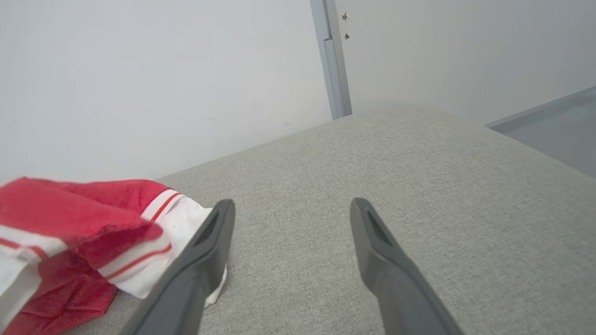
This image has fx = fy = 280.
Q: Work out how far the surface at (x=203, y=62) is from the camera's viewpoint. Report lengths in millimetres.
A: 515
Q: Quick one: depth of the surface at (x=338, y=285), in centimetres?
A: 20.6
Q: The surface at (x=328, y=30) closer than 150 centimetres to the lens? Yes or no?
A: Yes
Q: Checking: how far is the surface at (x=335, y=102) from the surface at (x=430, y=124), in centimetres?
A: 31.7
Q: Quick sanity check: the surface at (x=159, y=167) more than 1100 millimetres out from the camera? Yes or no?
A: No
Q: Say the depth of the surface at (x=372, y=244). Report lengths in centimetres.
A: 9.0
